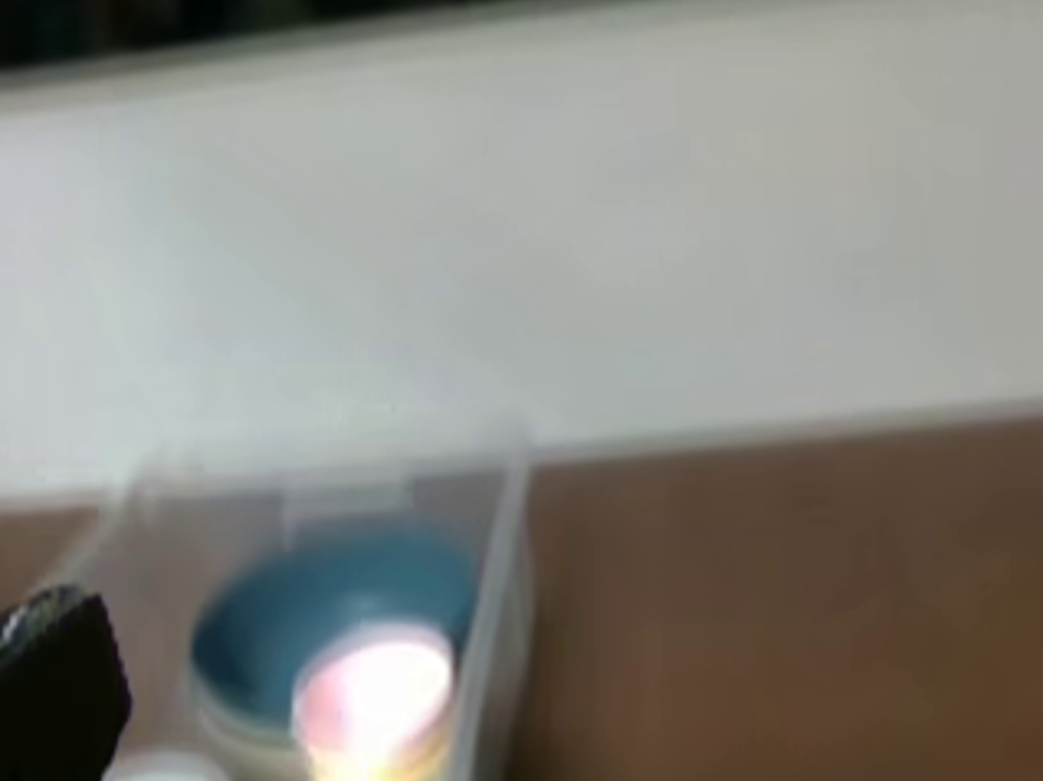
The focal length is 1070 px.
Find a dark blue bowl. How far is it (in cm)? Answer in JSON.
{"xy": [385, 575], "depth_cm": 68.8}
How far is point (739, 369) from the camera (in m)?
0.915
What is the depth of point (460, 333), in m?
0.919
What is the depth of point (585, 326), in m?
0.909
